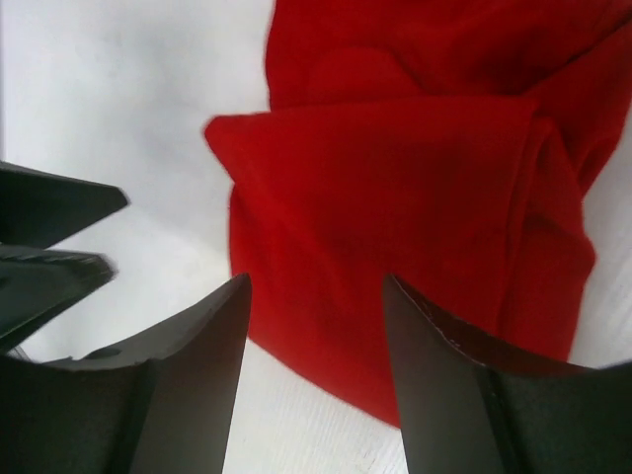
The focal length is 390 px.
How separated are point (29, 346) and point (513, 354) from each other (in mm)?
646

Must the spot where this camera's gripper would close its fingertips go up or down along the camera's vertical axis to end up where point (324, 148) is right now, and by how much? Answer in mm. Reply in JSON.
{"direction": "up", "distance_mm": 58}

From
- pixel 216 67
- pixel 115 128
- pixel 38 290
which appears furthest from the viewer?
pixel 115 128

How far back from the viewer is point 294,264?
8.10 inches

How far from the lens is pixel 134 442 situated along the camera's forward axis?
63 mm

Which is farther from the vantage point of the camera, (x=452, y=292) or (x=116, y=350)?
(x=452, y=292)

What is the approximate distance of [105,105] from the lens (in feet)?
1.174

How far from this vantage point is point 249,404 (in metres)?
0.308

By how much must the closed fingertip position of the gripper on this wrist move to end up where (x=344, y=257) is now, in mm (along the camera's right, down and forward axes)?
(15, -9, 39)

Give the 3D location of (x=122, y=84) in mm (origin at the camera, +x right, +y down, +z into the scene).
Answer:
(-171, -136, 339)

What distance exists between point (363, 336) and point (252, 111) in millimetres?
171

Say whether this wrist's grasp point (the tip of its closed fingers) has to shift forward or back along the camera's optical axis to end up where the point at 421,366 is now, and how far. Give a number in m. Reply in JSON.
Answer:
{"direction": "back", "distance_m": 0.052}

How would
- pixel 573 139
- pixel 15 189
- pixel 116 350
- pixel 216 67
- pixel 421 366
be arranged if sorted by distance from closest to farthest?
pixel 116 350 < pixel 421 366 < pixel 573 139 < pixel 15 189 < pixel 216 67

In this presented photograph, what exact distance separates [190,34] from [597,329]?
31.7 cm

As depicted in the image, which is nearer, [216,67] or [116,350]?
[116,350]

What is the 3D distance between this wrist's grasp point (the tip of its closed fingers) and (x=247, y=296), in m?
0.025

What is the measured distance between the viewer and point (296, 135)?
17.6 cm

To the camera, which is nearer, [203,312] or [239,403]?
[203,312]

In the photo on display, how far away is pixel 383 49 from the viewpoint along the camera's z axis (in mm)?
174

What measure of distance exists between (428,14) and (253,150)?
95 millimetres

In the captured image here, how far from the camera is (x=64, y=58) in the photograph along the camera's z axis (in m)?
0.387

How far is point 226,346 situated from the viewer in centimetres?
11.3

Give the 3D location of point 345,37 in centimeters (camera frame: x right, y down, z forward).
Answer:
(1.4, -9.7, 18.5)

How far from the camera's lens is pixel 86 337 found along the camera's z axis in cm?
43.7

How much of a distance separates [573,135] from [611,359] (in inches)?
4.11

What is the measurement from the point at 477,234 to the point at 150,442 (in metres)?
0.133

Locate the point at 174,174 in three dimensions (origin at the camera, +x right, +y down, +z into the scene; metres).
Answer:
(-0.117, -0.053, 0.318)
